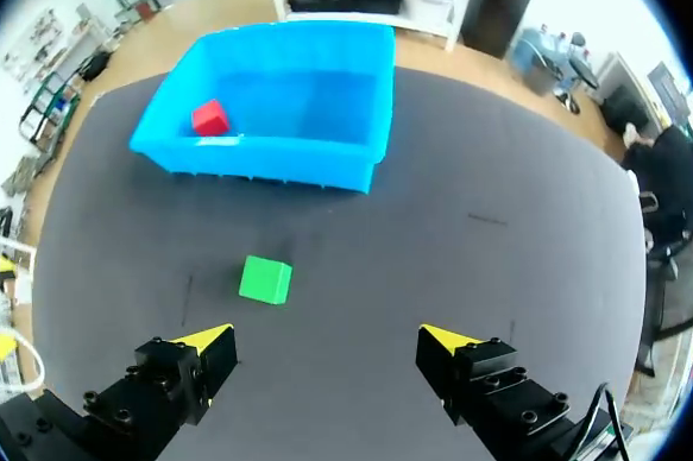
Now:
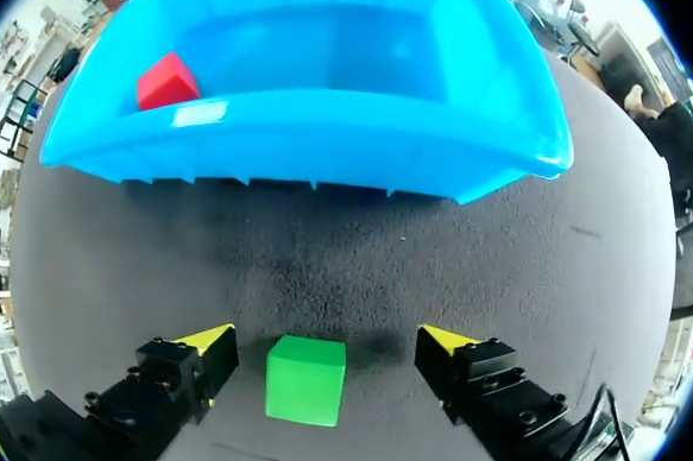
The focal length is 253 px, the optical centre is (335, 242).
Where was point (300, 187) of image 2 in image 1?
[280, 184]
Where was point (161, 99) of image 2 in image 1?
[208, 128]
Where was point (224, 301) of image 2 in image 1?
[231, 243]
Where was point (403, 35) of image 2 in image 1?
[355, 93]
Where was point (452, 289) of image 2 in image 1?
[359, 243]
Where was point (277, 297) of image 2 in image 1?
[260, 240]
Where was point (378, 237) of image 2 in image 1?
[317, 211]
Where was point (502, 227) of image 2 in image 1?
[398, 210]
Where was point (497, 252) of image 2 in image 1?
[393, 224]
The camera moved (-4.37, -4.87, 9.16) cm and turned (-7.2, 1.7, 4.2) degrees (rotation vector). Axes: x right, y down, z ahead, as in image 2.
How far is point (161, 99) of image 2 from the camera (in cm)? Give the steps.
In image 1: (208, 128)
Lens distortion: too large to triangulate
Estimated depth: about 10.2 cm
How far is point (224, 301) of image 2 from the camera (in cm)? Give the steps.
In image 1: (231, 243)
Lens distortion: too large to triangulate
Estimated depth: about 11.8 cm
